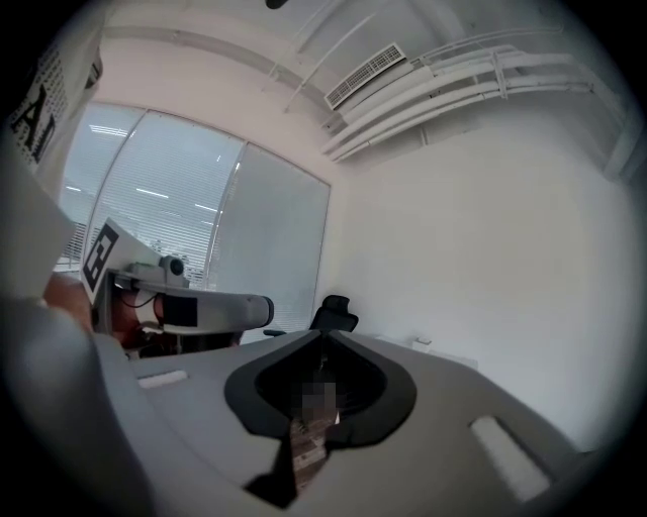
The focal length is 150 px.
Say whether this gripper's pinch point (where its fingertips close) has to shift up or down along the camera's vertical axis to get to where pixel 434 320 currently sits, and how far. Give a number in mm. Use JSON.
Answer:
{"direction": "down", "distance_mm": 439}

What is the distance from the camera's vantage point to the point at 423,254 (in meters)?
1.14

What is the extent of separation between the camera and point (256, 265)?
4.285 ft

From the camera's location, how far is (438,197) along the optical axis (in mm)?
1089

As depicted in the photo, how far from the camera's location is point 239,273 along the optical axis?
47.81 inches

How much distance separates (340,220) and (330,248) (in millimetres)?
406

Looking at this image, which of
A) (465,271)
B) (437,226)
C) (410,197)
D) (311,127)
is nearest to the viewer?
(465,271)

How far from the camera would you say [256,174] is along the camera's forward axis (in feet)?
4.25

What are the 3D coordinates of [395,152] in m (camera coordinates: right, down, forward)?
(0.826, -1.205, 1.492)

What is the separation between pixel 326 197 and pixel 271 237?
0.85 meters

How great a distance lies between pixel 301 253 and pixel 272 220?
45.3cm

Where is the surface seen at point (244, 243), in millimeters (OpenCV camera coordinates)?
(-706, -107, 1244)

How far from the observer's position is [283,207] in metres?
1.47

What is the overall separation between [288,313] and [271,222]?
0.92 m

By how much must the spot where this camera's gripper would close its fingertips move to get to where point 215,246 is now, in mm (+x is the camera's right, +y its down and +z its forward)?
(-890, -128, 995)

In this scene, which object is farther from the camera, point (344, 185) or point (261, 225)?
point (344, 185)

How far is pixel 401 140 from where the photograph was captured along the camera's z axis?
143.8cm

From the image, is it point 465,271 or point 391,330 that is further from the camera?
point 391,330

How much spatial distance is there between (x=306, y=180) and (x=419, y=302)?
1.67m

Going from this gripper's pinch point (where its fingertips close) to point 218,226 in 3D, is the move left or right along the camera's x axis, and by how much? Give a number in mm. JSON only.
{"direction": "left", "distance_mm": 876}

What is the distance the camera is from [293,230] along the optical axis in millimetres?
1540

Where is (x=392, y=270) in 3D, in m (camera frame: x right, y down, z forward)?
(0.628, 0.131, 1.343)

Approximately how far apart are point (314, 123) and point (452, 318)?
8.641 ft

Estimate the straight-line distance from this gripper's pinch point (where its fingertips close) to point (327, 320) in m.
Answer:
1.51

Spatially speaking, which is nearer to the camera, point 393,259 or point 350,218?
point 393,259

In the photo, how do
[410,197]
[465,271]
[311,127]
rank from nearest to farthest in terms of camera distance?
[465,271], [410,197], [311,127]

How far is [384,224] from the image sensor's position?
1.50m
